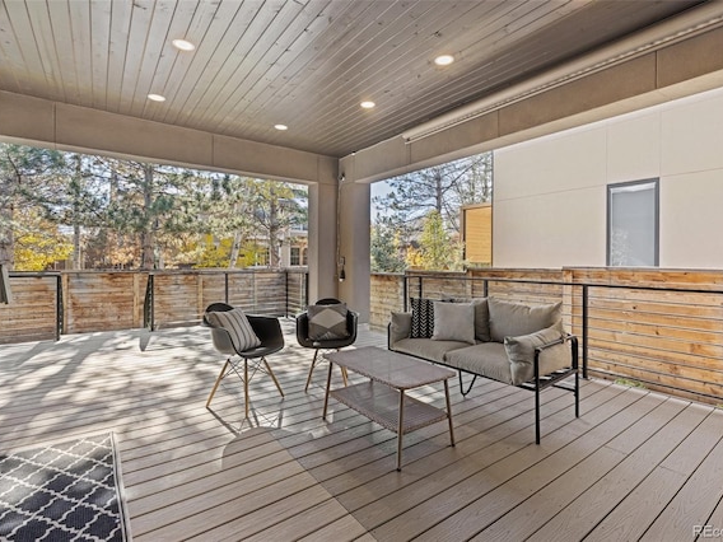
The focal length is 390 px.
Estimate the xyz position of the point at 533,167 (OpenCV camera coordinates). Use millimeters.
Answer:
(2790, -1676, 6187)

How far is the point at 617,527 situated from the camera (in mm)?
1733

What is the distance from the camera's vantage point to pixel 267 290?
790 centimetres

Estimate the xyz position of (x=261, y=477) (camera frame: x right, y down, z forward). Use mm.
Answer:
(-557, 1156, 2168)

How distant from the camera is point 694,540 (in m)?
1.65

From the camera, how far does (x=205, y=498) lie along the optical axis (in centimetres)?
198

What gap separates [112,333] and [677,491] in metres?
7.05

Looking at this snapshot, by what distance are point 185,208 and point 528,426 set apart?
24.5 feet

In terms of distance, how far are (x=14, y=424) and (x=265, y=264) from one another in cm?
645

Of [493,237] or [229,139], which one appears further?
[493,237]

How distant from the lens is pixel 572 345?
10.0ft

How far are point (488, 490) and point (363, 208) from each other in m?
5.12

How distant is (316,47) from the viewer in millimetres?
3143

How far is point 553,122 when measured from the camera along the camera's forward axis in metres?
3.58

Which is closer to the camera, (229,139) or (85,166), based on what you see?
(229,139)

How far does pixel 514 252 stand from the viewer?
21.0 feet

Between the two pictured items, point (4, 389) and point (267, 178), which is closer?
point (4, 389)

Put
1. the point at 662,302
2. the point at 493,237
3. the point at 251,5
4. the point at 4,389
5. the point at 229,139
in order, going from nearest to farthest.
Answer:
the point at 251,5 → the point at 4,389 → the point at 662,302 → the point at 229,139 → the point at 493,237

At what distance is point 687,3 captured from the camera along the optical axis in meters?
2.51

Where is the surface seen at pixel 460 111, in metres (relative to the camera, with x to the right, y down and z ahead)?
(1.08, -1.74, 4.18)

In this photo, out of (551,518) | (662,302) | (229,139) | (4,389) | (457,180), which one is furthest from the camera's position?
(457,180)

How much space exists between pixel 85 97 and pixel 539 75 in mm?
4692

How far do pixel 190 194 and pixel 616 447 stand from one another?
8084 mm
